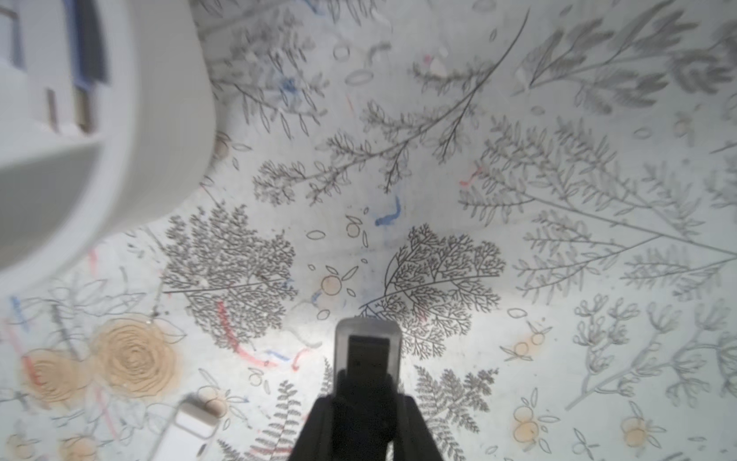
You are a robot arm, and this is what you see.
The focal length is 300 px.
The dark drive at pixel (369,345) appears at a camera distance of 8.5 cm.
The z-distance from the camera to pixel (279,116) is 12.4 cm.
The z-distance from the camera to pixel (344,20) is 12.0 cm.
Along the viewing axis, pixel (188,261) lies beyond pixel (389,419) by 4.4 cm.
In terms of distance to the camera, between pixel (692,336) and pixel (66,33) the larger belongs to pixel (692,336).
